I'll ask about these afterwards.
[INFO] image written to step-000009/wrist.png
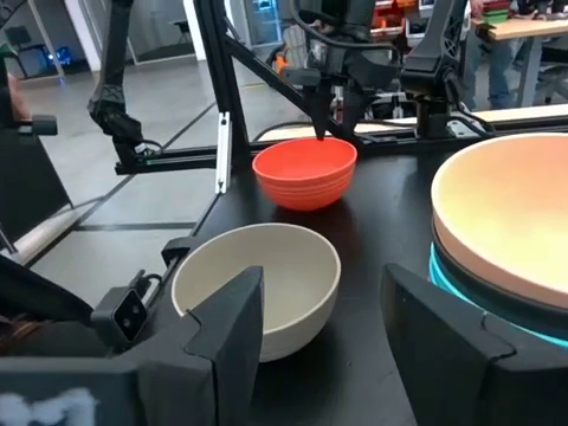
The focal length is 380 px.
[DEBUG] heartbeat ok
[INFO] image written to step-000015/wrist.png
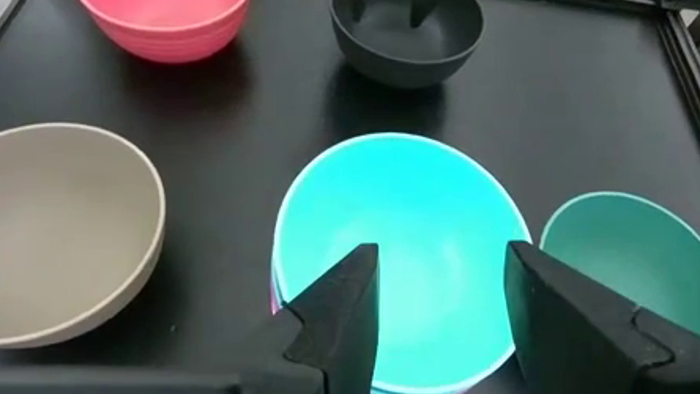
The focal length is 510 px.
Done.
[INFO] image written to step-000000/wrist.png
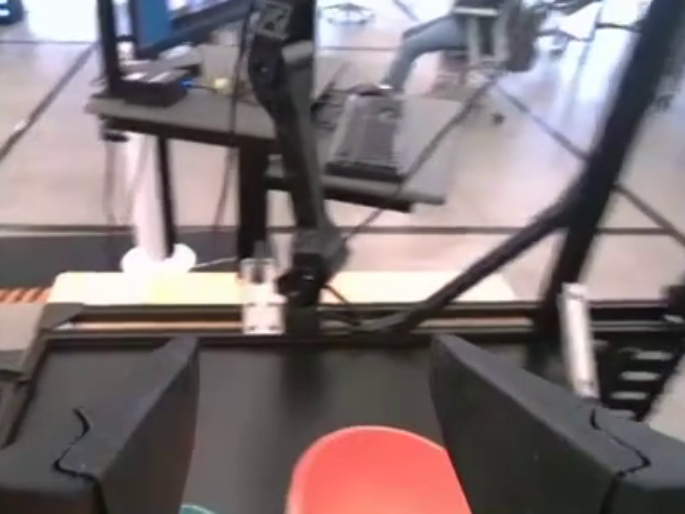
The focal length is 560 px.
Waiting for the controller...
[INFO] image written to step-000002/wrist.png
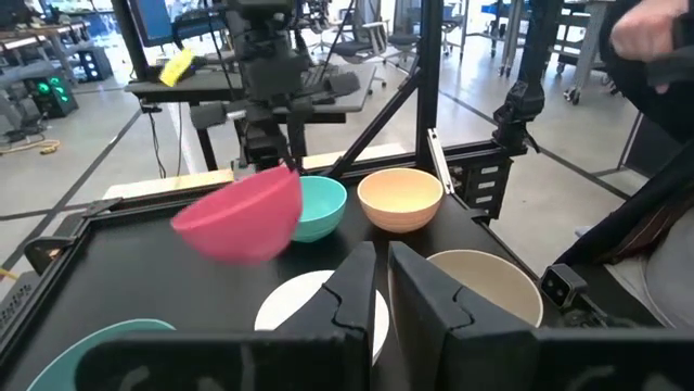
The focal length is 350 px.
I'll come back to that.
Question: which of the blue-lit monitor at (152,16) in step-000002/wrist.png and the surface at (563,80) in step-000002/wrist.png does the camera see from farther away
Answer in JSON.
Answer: {"value": "surface at (563,80) in step-000002/wrist.png"}

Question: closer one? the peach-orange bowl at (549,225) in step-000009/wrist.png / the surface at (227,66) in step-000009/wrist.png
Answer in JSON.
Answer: {"value": "peach-orange bowl at (549,225) in step-000009/wrist.png"}

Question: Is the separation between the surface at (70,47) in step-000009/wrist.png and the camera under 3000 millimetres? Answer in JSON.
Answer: {"value": false}

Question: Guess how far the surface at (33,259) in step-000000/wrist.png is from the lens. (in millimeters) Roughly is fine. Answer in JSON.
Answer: {"value_mm": 2353}

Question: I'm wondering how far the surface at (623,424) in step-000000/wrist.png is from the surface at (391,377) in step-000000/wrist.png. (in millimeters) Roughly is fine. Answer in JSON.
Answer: {"value_mm": 712}

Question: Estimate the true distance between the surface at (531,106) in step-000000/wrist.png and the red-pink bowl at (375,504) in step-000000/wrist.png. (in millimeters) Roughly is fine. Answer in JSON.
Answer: {"value_mm": 4754}

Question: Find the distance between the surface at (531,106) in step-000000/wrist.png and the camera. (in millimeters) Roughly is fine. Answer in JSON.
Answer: {"value_mm": 4744}

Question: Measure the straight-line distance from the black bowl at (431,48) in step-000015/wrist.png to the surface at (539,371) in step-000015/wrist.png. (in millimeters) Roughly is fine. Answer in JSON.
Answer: {"value_mm": 472}

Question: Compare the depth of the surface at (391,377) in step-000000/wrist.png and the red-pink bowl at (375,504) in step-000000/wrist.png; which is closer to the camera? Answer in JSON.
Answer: {"value": "red-pink bowl at (375,504) in step-000000/wrist.png"}

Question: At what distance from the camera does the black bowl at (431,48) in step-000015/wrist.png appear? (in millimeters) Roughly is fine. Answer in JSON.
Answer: {"value_mm": 516}

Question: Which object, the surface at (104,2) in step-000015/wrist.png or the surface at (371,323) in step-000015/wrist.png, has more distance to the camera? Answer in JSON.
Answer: {"value": "surface at (104,2) in step-000015/wrist.png"}

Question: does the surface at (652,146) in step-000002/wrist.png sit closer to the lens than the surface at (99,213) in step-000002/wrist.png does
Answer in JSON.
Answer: {"value": false}

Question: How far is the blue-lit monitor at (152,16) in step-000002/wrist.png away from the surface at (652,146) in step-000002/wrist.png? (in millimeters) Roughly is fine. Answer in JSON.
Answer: {"value_mm": 2969}

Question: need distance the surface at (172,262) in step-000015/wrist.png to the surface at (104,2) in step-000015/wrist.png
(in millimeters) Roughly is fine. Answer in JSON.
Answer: {"value_mm": 255}

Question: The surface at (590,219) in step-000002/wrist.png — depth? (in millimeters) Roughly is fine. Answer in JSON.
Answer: {"value_mm": 2094}

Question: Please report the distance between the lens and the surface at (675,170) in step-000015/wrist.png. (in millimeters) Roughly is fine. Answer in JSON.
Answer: {"value_mm": 492}

